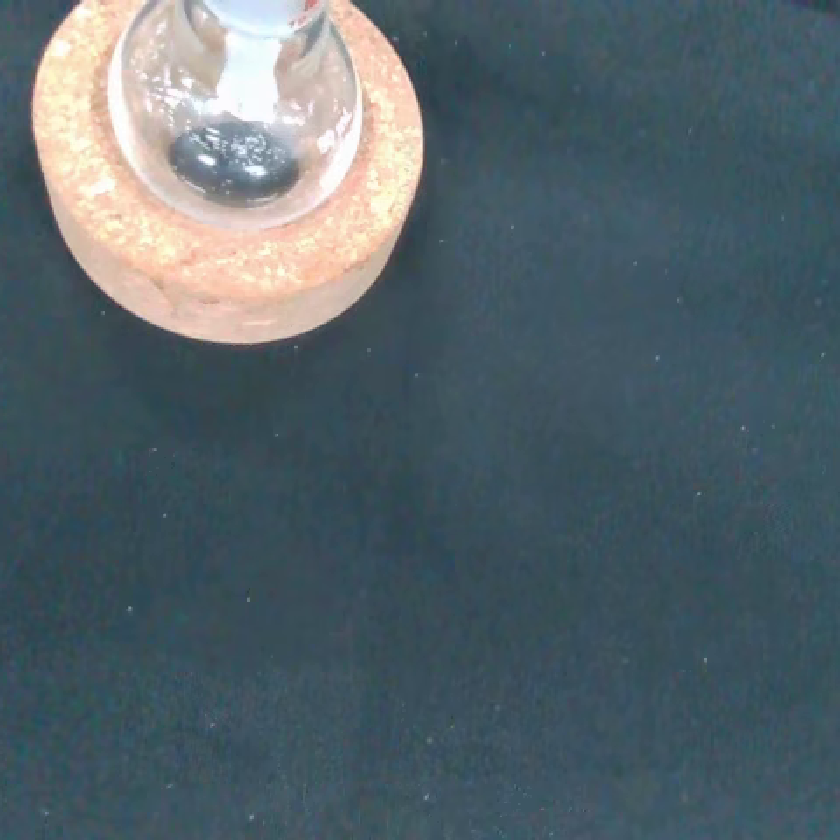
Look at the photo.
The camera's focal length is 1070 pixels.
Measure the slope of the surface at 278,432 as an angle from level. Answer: approx. 0 degrees
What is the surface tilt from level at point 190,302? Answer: approx. 88 degrees
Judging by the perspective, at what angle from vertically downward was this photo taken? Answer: approx. 20 degrees
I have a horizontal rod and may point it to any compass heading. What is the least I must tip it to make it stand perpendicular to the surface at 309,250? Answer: approx. 85 degrees
